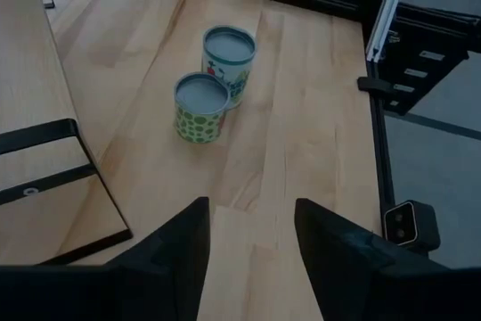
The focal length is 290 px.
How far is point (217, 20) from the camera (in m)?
0.494
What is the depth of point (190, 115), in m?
0.318
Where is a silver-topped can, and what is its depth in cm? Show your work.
Pixel: (230, 45)
Edge pixels: (202, 59), (249, 72)
Apparent span = √((249 − 202)² + (72 − 59)²) = 49 px
Real span ≈ 5.7 cm
Depth = focal length × real span / apparent span = 290 × 5.7 / 49 = 33.7 cm
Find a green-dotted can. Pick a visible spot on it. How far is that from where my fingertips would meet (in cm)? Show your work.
Where the fingertips would meet: at (257, 214), depth ≈ 11.0 cm
Green-dotted can: at (202, 92), depth ≈ 33.4 cm
Forward = object depth − fingertip depth = 33.4 − 11.0 = 22.4 cm
Right of the fingertips ≈ -4.3 cm
Down from the fingertips ≈ -10.2 cm
Distance = √(forward² + right² + down²) = √(22.4² + (-4.3)² + (-10.2)²) = 25.0 cm
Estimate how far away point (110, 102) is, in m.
0.371
